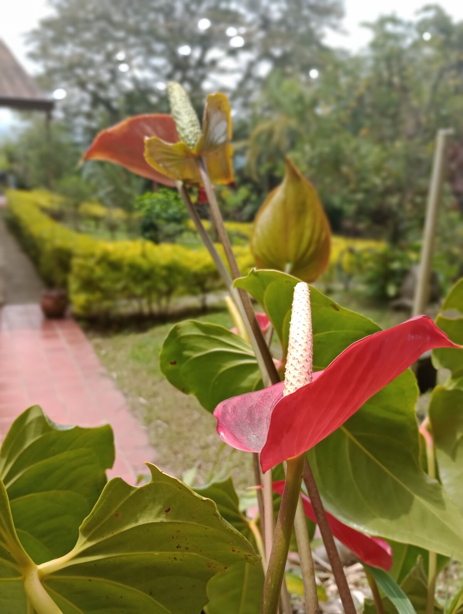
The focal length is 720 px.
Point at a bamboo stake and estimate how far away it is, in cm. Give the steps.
Location: (430, 220)
Edge pixels: (417, 314), (443, 130)
Span in pixels = √((443 − 417)² + (314 − 130)²) = 186 px
Real span ≈ 110.0 cm
Distance from the camera = focal length × real span ÷ span in pixels = 720 × 110.0 ÷ 186 = 425.8 cm
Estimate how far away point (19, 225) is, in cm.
512.7
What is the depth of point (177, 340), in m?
2.575
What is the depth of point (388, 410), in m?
2.438
